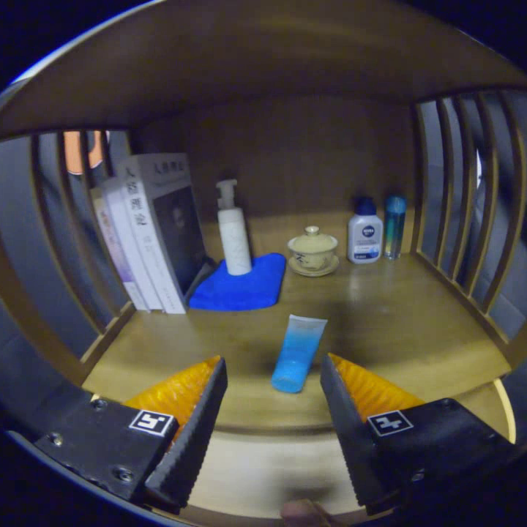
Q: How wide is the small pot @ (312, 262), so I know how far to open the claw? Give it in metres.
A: about 0.068 m
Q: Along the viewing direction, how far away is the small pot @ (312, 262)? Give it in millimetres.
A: about 369 mm
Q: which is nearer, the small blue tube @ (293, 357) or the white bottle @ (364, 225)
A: the small blue tube
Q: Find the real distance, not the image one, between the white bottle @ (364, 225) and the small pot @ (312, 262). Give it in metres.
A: about 0.112 m
